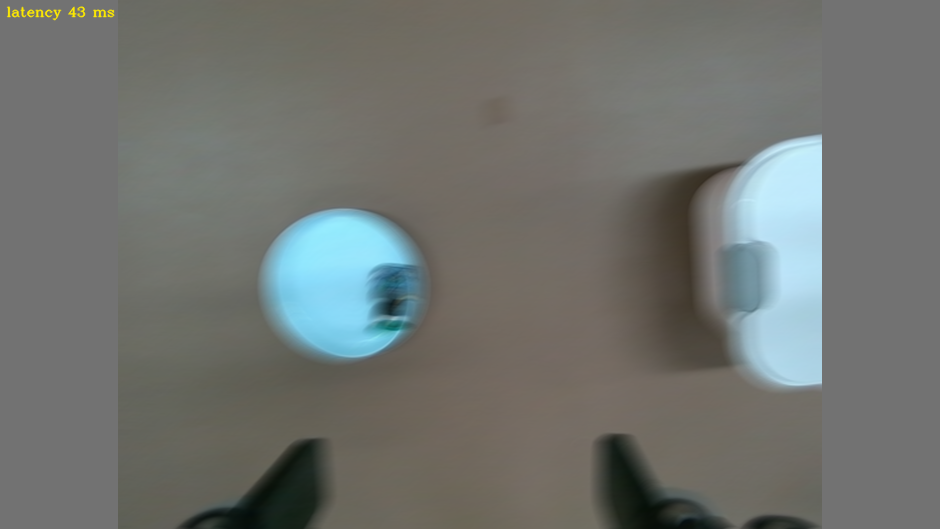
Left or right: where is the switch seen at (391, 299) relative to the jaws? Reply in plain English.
In the photo, the switch seen at (391, 299) is found to the left of the gripper.
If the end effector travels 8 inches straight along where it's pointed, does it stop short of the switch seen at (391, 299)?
yes
